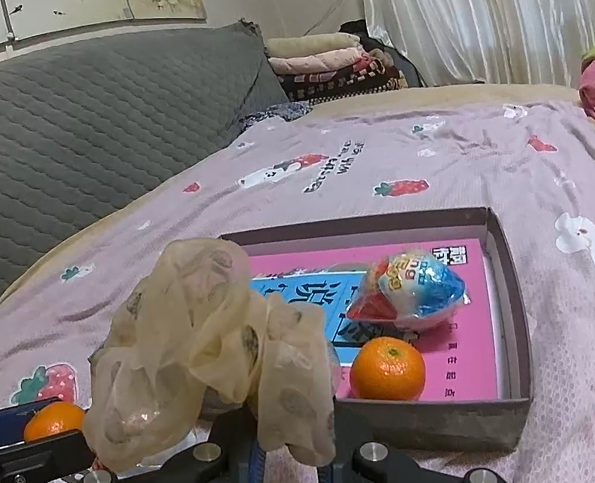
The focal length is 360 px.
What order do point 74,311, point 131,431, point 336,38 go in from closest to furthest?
point 131,431, point 74,311, point 336,38

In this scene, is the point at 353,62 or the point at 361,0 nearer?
the point at 353,62

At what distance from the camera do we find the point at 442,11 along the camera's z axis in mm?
2057

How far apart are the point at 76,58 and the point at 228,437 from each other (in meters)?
1.147

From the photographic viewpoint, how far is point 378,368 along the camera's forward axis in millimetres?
159

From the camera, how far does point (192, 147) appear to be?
1.191 m

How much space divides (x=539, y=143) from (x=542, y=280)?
40.2cm

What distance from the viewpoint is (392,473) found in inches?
2.53

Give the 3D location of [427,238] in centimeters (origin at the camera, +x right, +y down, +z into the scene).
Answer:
(12.5, -0.5, 32.8)

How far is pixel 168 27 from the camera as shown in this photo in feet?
4.741

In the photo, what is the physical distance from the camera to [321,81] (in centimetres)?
184.1

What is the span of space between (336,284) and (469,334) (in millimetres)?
127

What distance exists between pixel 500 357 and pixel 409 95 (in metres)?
1.293

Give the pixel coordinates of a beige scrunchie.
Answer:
[208, 349]

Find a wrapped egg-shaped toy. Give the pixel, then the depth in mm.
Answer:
(412, 291), 198 mm

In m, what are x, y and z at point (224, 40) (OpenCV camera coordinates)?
(-0.338, -0.973, 1.499)

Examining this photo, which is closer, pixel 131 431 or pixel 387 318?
pixel 131 431

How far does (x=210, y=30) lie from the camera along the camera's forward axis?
1487 mm

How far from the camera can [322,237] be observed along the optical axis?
14.76 inches
